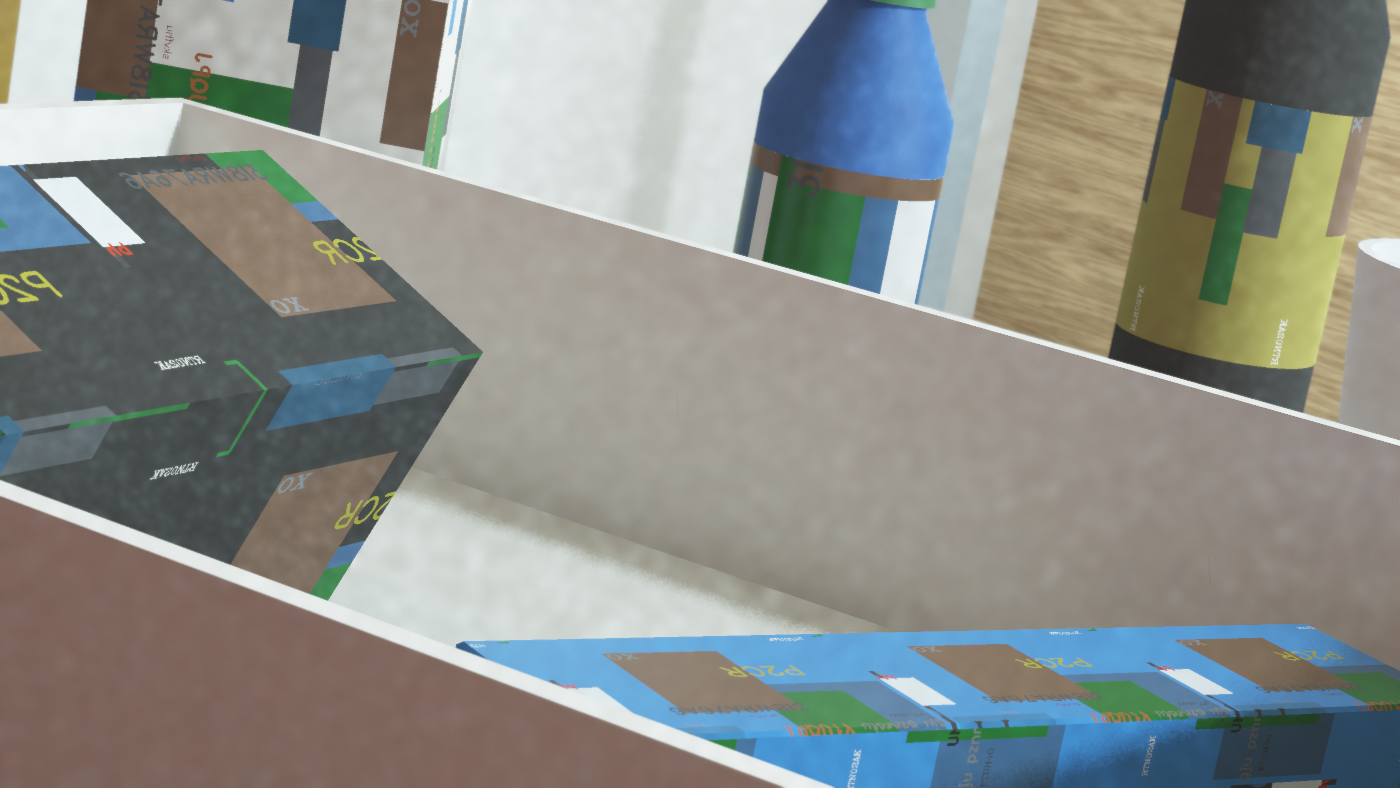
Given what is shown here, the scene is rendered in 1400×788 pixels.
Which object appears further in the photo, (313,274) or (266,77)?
(266,77)

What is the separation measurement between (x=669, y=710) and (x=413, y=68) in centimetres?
35.8

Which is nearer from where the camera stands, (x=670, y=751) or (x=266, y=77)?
(x=670, y=751)

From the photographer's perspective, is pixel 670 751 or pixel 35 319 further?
pixel 35 319

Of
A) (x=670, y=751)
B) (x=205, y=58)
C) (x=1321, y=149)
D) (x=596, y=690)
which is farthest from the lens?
(x=1321, y=149)

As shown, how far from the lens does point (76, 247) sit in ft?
1.66

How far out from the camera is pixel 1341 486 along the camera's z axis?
0.62 m

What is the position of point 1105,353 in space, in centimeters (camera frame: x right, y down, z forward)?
(61.4, -6.1, 452.1)

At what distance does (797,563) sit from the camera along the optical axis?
0.68 meters

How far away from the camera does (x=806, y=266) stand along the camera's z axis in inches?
31.22

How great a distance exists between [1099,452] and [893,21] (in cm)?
18.8

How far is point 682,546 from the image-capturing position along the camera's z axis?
696 millimetres

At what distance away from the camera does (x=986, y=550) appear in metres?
0.66

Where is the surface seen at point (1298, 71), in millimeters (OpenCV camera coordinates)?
(169, -91, 844)

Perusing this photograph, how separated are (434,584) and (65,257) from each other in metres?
0.16

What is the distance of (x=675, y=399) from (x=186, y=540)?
0.646 feet

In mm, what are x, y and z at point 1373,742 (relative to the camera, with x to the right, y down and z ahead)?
(122, 63, 542)

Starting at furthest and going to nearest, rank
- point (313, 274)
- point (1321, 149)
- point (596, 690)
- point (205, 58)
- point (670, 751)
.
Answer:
point (1321, 149)
point (205, 58)
point (313, 274)
point (596, 690)
point (670, 751)

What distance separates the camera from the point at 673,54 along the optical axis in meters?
4.10

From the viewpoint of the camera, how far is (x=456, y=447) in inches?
28.51

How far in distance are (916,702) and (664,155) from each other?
366.7cm

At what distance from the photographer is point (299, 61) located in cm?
79.2

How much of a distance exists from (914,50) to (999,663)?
302mm
